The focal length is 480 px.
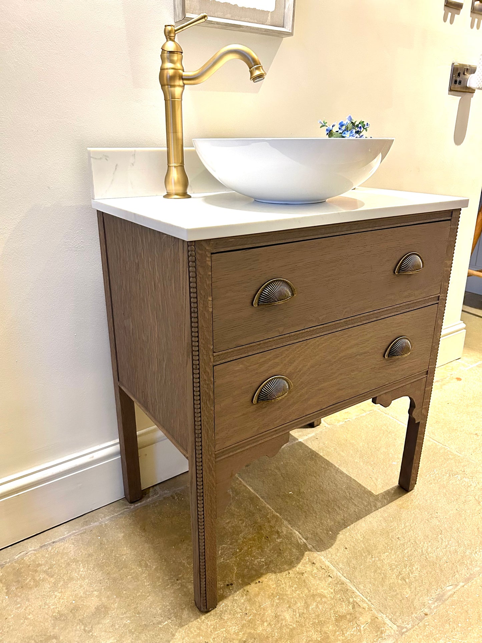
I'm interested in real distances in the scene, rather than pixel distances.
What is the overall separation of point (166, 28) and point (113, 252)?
45 centimetres

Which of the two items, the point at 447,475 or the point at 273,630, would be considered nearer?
the point at 273,630

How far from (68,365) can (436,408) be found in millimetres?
1291

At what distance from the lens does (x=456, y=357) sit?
6.98 ft

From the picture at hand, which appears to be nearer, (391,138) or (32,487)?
(391,138)

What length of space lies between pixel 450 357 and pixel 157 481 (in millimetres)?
1399

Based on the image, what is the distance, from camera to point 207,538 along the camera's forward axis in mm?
916

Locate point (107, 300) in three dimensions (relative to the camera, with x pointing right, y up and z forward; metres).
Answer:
(-0.30, 0.05, 1.10)

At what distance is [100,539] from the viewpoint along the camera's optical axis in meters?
1.16

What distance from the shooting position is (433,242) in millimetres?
1061

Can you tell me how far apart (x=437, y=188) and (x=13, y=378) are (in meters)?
1.57

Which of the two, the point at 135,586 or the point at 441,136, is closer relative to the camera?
the point at 135,586

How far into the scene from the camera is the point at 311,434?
5.20 feet

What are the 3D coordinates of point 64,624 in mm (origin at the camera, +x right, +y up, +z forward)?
(-349, -598, 952)

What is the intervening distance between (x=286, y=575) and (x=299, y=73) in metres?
1.26

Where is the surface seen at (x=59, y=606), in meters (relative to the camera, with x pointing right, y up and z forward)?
(-0.37, -0.58, 0.99)

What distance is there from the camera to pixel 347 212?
0.86 m

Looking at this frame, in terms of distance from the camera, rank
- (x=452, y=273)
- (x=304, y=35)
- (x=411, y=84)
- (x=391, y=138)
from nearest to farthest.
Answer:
(x=391, y=138) → (x=304, y=35) → (x=411, y=84) → (x=452, y=273)

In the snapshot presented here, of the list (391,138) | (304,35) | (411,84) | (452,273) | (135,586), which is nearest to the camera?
(391,138)

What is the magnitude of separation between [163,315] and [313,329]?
11.1 inches

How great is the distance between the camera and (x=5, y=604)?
1.00 m

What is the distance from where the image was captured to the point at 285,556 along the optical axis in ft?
3.64

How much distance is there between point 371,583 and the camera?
3.43ft
